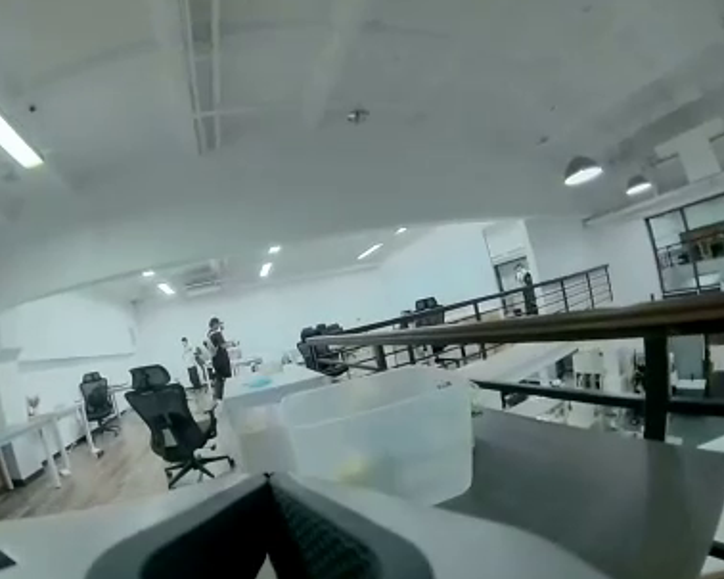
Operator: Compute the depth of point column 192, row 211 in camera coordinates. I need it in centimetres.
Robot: 249.4 cm
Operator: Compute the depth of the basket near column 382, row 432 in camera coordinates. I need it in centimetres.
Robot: 45.5 cm
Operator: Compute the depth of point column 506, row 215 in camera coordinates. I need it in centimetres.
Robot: 427.0 cm
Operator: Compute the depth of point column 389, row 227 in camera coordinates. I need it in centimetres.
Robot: 338.1 cm
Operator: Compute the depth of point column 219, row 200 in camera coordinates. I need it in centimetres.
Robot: 261.7 cm
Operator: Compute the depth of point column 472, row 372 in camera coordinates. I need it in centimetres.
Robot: 366.5 cm
